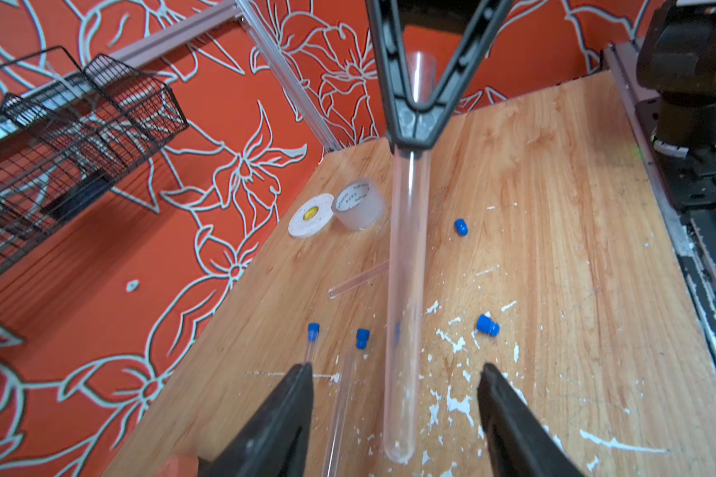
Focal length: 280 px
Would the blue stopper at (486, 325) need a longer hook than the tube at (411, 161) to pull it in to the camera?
yes

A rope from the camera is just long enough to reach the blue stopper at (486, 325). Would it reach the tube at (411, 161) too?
yes

